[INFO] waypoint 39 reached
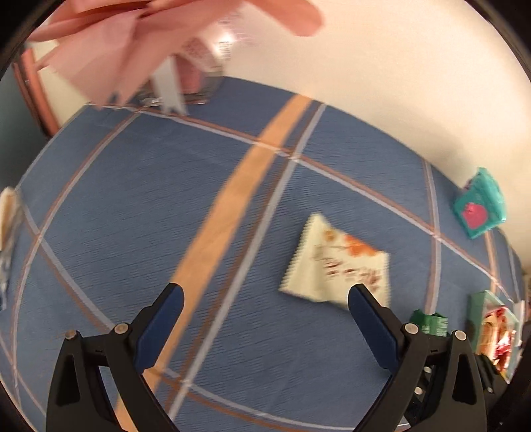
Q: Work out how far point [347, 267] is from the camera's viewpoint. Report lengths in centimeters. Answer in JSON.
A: {"estimate_cm": 14.4}
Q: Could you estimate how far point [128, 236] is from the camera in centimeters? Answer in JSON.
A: {"estimate_cm": 15.1}
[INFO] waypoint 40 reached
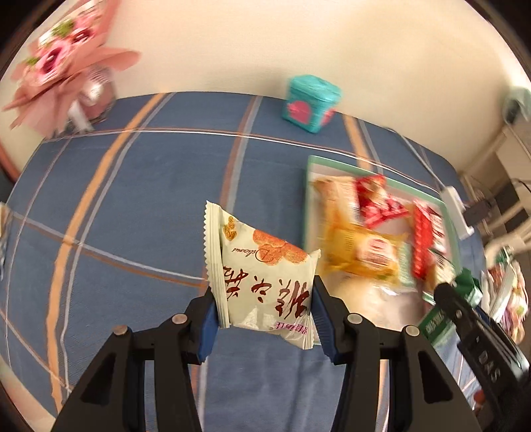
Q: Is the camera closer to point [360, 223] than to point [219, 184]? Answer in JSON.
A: {"estimate": true}
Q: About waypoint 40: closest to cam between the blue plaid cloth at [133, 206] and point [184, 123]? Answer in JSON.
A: {"estimate": "blue plaid cloth at [133, 206]"}
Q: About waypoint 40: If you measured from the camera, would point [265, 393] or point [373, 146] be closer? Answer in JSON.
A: {"estimate": "point [265, 393]"}
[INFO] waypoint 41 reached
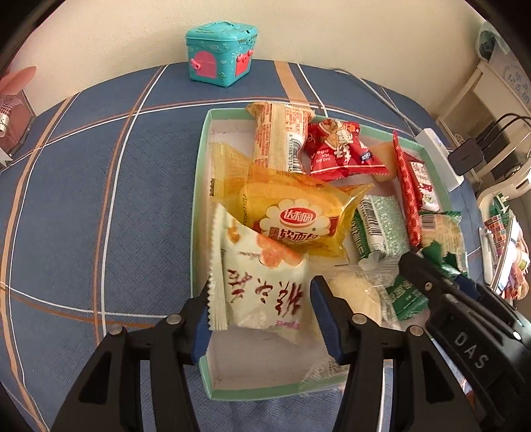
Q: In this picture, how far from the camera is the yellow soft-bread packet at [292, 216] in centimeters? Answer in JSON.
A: {"estimate_cm": 11.5}
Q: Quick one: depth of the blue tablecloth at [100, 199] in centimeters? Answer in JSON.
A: {"estimate_cm": 14.9}
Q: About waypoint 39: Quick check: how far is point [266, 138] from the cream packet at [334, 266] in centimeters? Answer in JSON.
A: {"estimate_cm": 15.5}
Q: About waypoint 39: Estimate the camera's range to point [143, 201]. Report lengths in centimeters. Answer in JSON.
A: {"estimate_cm": 16.6}
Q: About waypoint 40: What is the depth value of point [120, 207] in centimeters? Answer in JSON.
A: {"estimate_cm": 22.9}
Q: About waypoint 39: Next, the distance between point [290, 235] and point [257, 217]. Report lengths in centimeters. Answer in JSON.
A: {"estimate_cm": 3.1}
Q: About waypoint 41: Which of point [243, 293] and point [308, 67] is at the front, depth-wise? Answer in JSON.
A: {"estimate": "point [243, 293]"}
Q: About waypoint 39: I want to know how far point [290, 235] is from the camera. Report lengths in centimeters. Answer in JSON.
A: {"estimate_cm": 16.8}
